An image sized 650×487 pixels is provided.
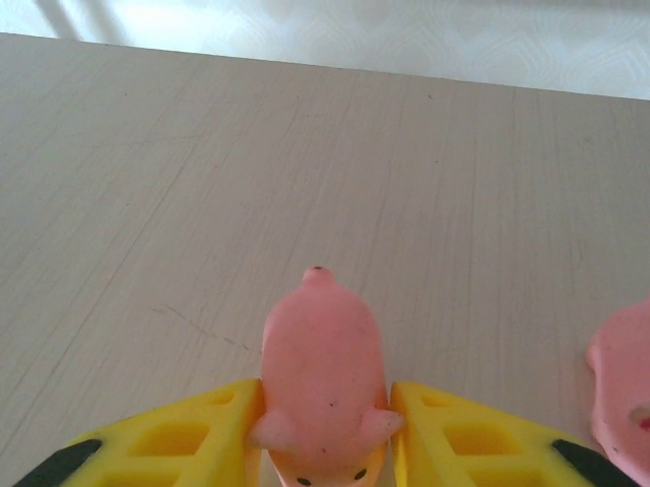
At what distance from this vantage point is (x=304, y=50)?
11.52 inches

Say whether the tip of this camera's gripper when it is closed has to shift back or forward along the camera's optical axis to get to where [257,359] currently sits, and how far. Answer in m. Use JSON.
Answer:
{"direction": "forward", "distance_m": 0.020}

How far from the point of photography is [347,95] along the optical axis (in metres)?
0.18

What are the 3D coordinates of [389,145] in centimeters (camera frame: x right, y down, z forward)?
(2.6, -4.1, 16.0)

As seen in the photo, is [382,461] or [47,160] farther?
[47,160]

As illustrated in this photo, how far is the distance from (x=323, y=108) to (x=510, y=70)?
0.541 feet

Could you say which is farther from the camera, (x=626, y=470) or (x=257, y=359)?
(x=257, y=359)

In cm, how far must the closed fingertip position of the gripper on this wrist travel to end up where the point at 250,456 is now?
2.1

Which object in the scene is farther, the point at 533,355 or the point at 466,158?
the point at 466,158

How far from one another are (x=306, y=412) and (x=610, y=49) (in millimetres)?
286

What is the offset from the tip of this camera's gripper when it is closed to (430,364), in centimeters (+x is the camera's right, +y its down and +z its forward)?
(2.8, -0.4, 1.6)

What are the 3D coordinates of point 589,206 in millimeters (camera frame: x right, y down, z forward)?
(92, -14, 138)

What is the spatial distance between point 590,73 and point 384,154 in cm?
19.2

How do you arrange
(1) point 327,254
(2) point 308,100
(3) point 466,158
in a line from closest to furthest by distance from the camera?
(1) point 327,254 → (3) point 466,158 → (2) point 308,100

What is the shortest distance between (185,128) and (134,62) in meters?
0.07

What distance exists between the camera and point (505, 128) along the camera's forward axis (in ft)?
0.54

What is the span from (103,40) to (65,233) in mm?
271

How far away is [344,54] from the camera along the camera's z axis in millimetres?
287

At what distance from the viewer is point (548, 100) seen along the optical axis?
172 mm

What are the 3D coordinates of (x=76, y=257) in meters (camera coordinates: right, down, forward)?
(-0.085, 0.004, 0.136)

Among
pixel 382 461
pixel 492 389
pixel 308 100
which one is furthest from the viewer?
pixel 308 100

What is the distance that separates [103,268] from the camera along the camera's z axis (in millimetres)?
133

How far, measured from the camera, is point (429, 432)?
6.6 cm

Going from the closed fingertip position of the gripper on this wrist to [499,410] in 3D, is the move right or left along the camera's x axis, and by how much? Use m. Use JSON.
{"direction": "right", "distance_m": 0.044}

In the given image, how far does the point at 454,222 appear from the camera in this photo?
0.14 metres

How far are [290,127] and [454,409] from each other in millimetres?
131

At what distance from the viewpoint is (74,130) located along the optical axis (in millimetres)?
175
